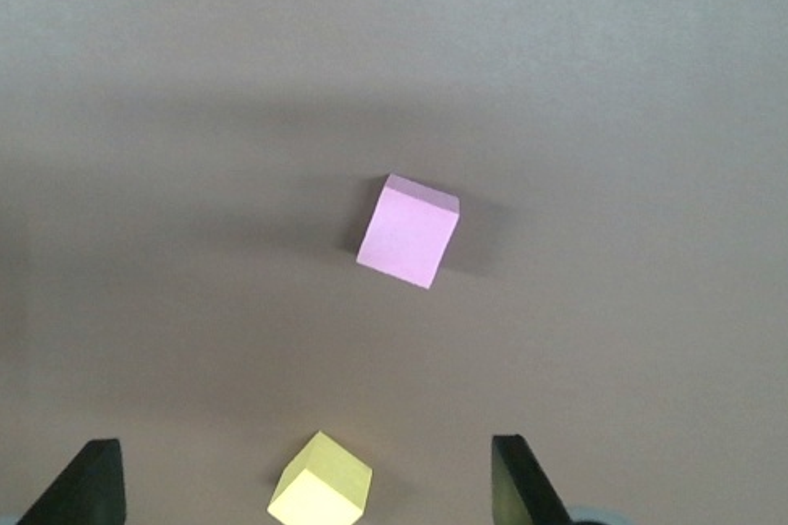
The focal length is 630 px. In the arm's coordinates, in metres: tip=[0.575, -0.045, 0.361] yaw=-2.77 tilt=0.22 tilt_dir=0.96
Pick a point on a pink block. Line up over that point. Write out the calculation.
Pink block: pixel (413, 224)
Where the gripper would land: (408, 202)
Gap right in the image ~ 0.003 m
Gap up in the image ~ -0.016 m
Image right, in the arm's axes = (cos(yaw), sin(yaw)) = (cos(-2.77), sin(-2.77)) = (-0.932, -0.363)
Image up, in the arm's axes = (-sin(yaw), cos(yaw)) = (0.363, -0.932)
Move = gap right * image right + gap up * image up = 0.003 * (-0.932, -0.363) + (-0.016) * (0.363, -0.932) = (-0.009, 0.014) m
New position = tip + move = (0.575, -0.045) + (-0.009, 0.014) = (0.566, -0.031) m
Length of the move = sqrt((-0.009)**2 + 0.014**2) = 0.017 m
Lined up to begin with (within 0.02 m)? 0.017 < 0.02, so yes
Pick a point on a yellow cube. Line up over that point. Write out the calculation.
Yellow cube: pixel (319, 499)
Where the gripper would land: (408, 202)
Gap right in the image ~ -0.073 m
Gap up in the image ~ -0.261 m
Image right, in the arm's axes = (cos(yaw), sin(yaw)) = (cos(-2.77), sin(-2.77)) = (-0.932, -0.363)
Image up, in the arm's axes = (-sin(yaw), cos(yaw)) = (0.363, -0.932)
Move = gap right * image right + gap up * image up = -0.073 * (-0.932, -0.363) + (-0.261) * (0.363, -0.932) = (-0.027, 0.270) m
New position = tip + move = (0.575, -0.045) + (-0.027, 0.270) = (0.548, 0.225) m
Length of the move = sqrt((-0.027)**2 + 0.270**2) = 0.271 m
Lined up to begin with (within 0.02 m)? 0.271 >= 0.02, so no
